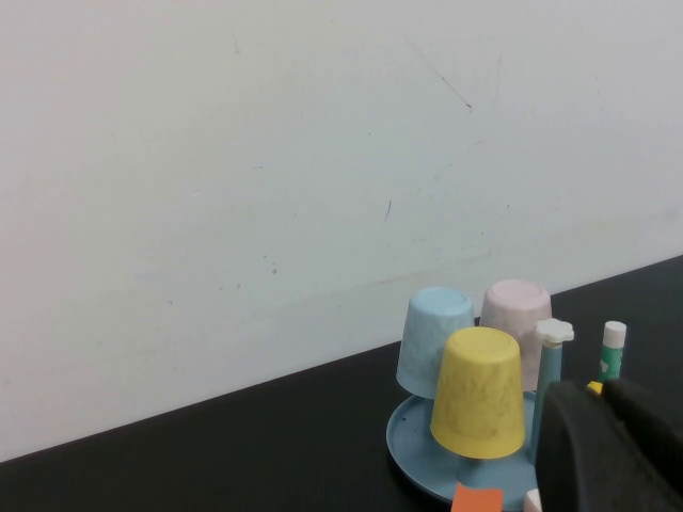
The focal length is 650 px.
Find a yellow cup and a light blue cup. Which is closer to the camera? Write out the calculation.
Yellow cup: at (477, 418), depth: about 45.5 cm
Light blue cup: at (440, 312), depth: about 56.3 cm
Compare the depths: 45.5 < 56.3
Closer to the camera: yellow cup
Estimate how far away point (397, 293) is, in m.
0.789
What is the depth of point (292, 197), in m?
0.671
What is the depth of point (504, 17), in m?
0.723
